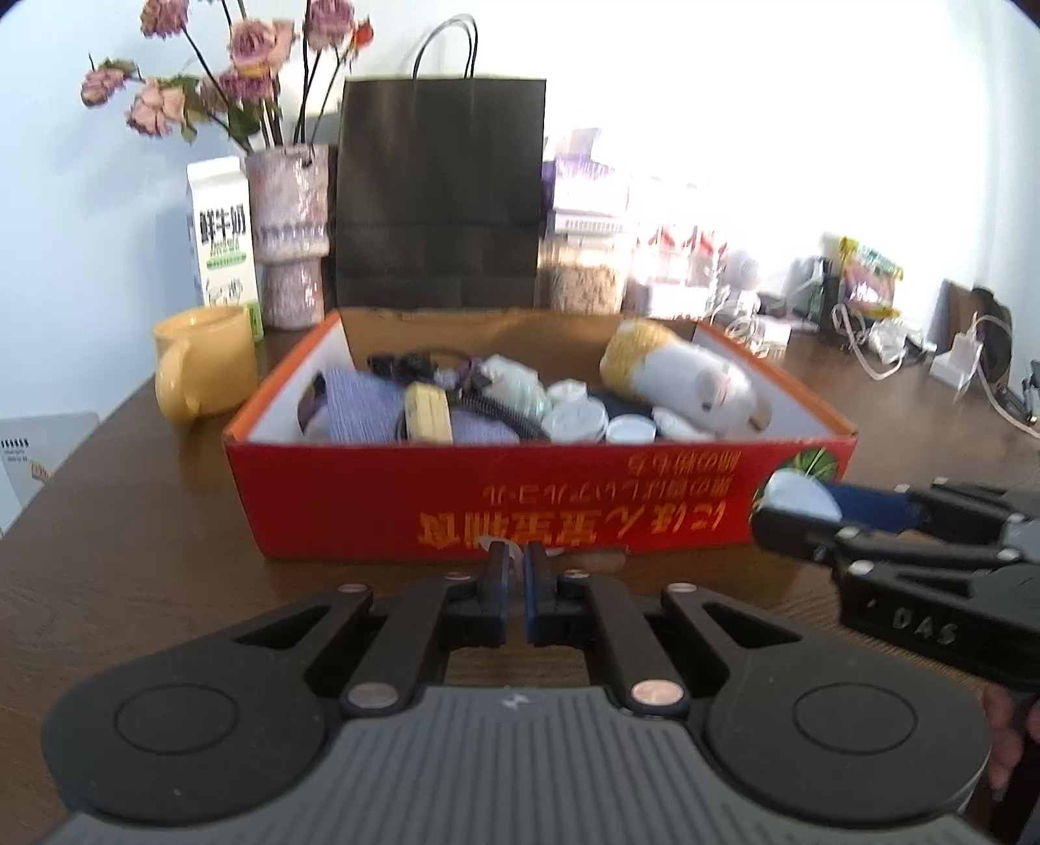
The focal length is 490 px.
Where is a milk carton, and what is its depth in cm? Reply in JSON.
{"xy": [218, 189], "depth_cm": 42.6}
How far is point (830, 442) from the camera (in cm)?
21.9
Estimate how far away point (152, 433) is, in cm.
32.8
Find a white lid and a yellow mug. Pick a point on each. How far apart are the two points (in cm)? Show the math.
White lid: pixel (579, 420), depth ~ 28.5 cm
Yellow mug: pixel (203, 347), depth ~ 33.0 cm
Gap across the image ~ 29.7 cm
Depth gap = 33.0 - 28.5 = 4.5 cm
Total distance = sqrt(gap across the image**2 + depth gap**2) = sqrt(29.7**2 + 4.5**2) = 30.0 cm
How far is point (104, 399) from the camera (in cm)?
65.8
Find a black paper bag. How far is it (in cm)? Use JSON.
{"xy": [439, 180], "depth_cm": 52.4}
